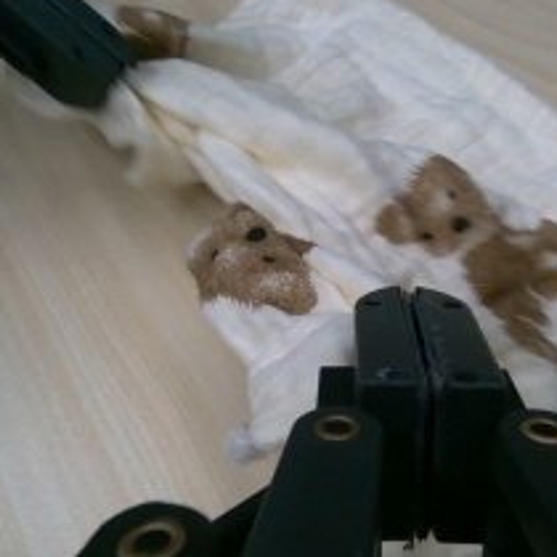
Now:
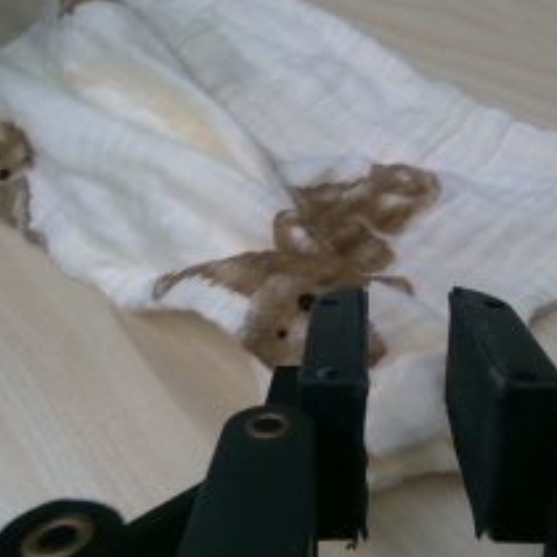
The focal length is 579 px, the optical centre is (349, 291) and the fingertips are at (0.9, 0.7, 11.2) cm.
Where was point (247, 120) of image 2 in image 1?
[388, 159]
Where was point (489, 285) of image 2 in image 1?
out of view
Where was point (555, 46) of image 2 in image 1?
out of view
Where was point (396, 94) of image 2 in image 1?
[549, 150]
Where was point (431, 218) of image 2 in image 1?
out of view
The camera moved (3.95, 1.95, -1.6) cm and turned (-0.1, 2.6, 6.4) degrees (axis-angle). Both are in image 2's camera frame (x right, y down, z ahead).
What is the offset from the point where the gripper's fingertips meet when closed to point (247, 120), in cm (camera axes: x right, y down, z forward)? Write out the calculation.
Same point in image 1: (388, 159)
Lens distortion: small
With the camera's turn undone = (388, 159) rotated by (0.1, -2.6, -6.4) degrees = (347, 156)
Disparity in x = 347 − 247 = 100 px
Pixels from centre = 347 − 349 = -2 px
Depth = (focal length × move right − pixels from centre × move ahead) / disparity = (579 × 3.95 − (-2) × (-1.6)) / 100 = (2287.05 − 3.2) / 100 = 2283.85 / 100 = 22.8 cm
Right of the camera = (x − centre x) × depth / focal length = (247 − 349) × 22.8 / 579 = -4.0 cm
Down from the camera = (y − centre y) × depth / focal length = (120 − 291) × 22.8 / 579 = -6.7 cm
From the fingertips = (right, down, depth) − fingertips = (-4.0, -6.7, 22.8) − (0.9, 0.7, 11.2) = (-4.9, -7.4, 11.6) cm
Between the fingers? no
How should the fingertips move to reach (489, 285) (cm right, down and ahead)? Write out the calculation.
Same point in image 1: out of view, so can't triangulate
Estimated depth ≈ 18.3 cm
Right of the camera = (x − centre x) × depth / focal length = (489 − 349) × 18.3 / 579 = 4.4 cm
Down from the camera = (y − centre y) × depth / focal length = (285 − 291) × 18.3 / 579 = -0.2 cm
From the fingertips = (right, down, depth) − fingertips = (4.4, -0.2, 18.3) − (0.9, 0.7, 11.2) = (3.5, -0.9, 7.1) cm
Between the fingers? no
